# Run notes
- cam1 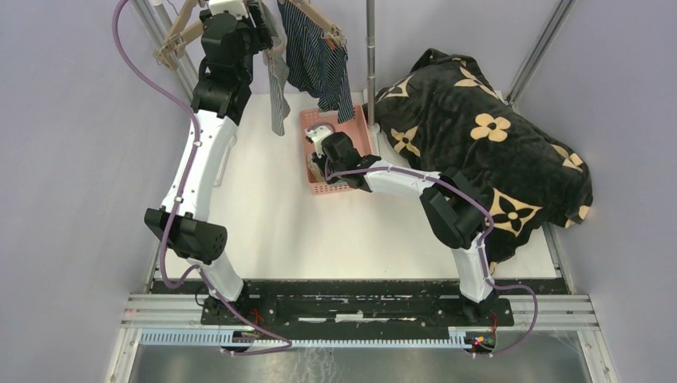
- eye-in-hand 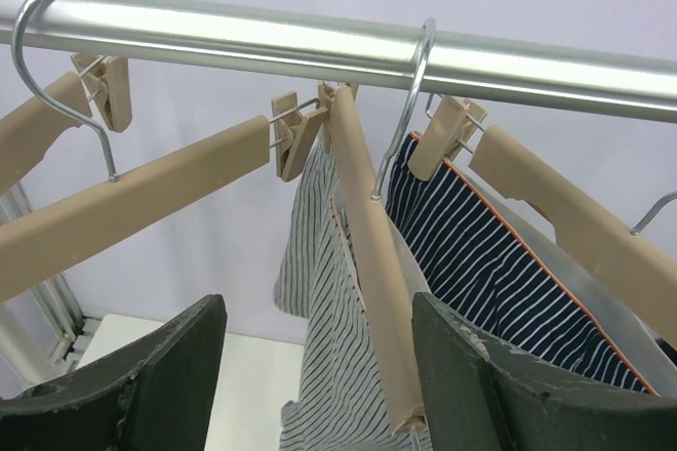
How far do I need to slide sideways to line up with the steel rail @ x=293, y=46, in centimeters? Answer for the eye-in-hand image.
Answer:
0.8 centimetres to the left
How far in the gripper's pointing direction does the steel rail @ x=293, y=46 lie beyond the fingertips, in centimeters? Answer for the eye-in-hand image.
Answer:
6.4 centimetres
